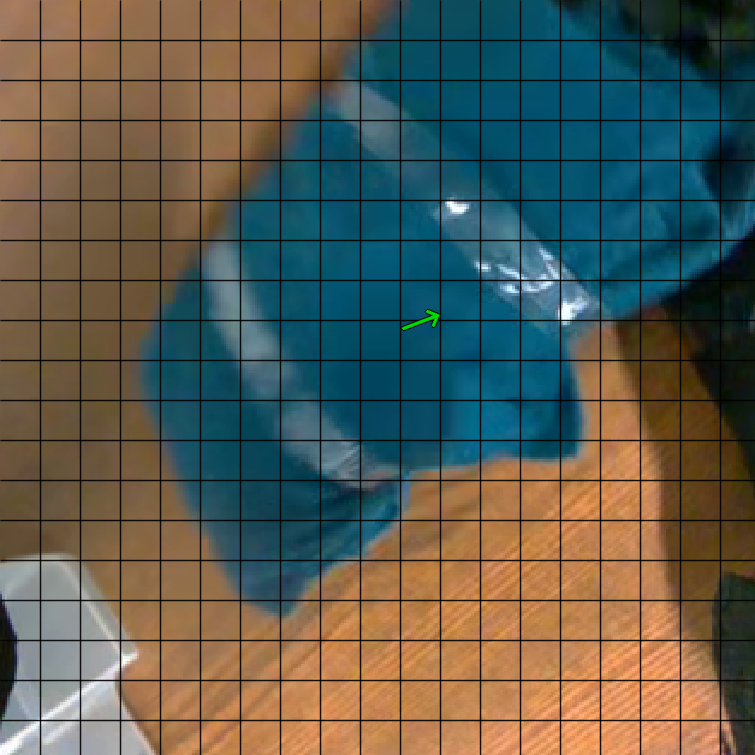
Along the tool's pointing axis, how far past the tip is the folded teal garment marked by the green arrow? 11.1 centimeters
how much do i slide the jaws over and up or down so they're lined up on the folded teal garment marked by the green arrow 2.8 centimeters to the right, 0.6 centimeters up
